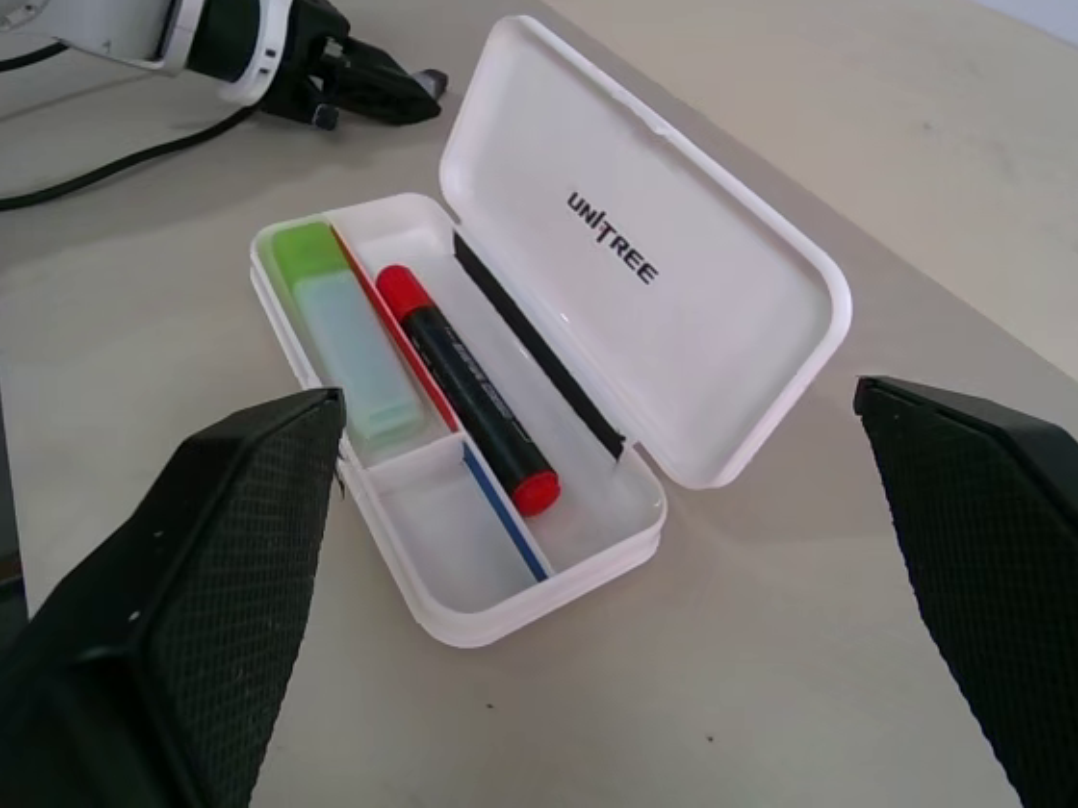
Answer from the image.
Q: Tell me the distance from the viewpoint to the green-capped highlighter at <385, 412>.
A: Around 26 cm.
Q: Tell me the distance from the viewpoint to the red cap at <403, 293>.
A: Around 30 cm.
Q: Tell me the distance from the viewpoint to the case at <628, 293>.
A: Around 27 cm.
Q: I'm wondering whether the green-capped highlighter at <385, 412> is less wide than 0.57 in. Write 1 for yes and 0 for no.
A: 0
